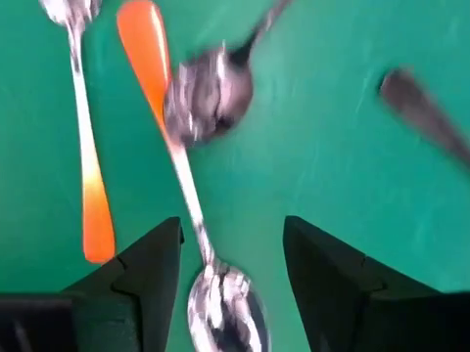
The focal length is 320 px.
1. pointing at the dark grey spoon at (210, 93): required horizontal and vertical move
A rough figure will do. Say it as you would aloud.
Left: zero centimetres and up: four centimetres
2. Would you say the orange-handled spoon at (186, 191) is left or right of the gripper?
Left
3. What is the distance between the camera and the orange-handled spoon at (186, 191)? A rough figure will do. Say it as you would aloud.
Seventeen centimetres
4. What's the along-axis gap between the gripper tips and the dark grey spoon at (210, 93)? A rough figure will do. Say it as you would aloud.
Six centimetres
